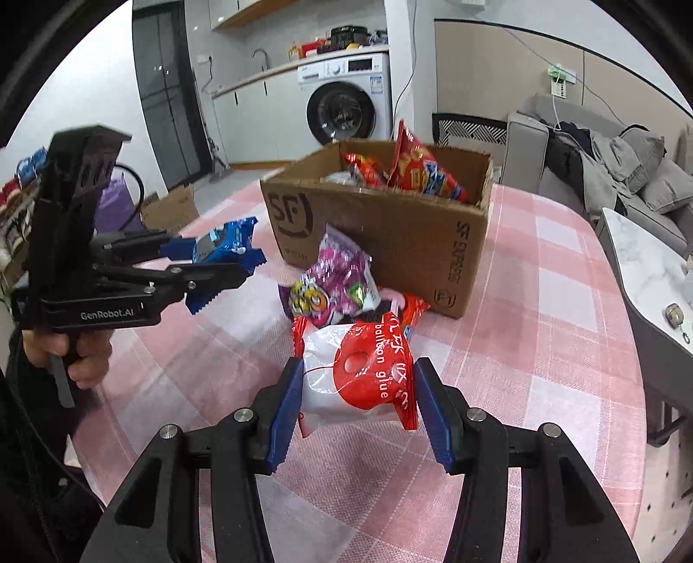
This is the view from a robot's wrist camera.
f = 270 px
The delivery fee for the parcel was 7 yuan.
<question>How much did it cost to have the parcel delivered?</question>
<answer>7 yuan</answer>
<question>I need the depth offset of the point at column 328, row 223 relative to the point at column 220, row 427, please.</question>
<answer>18cm</answer>
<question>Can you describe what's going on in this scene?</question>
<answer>Two black grippers are handling small snack-like packets over a table with a checked cloth, and a hand holds the one on the left. An open box with more packets sits on the table. Behind it are a washing machine, kitchen cabinets and a grey sofa with cushions and clothes on it.</answer>
<question>What's nearer the camera in this picture, the red pouch at pixel column 359, row 381 or the point at column 186, row 109?</question>
<answer>The red pouch at pixel column 359, row 381</answer>
<question>what depth is the point at column 188, row 414 at</question>
<answer>20cm</answer>
<question>What is the distance between the point at column 186, row 109 and the red pouch at pixel column 359, row 381, measured point to point?</question>
<answer>340cm</answer>
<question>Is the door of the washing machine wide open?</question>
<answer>No, it's closed.</answer>
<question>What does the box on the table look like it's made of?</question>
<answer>Brown cardboard</answer>
